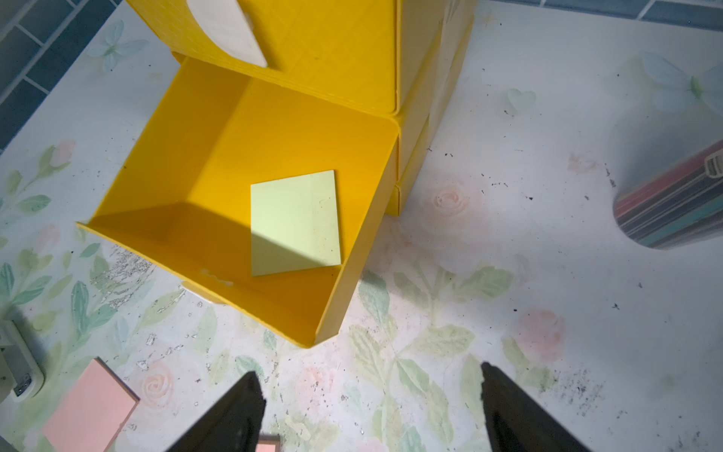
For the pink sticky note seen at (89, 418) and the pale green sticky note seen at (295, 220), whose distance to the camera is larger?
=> It's the pink sticky note.
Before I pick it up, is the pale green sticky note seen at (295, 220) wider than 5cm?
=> yes
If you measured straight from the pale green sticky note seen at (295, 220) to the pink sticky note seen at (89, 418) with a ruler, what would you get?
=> 30.9cm
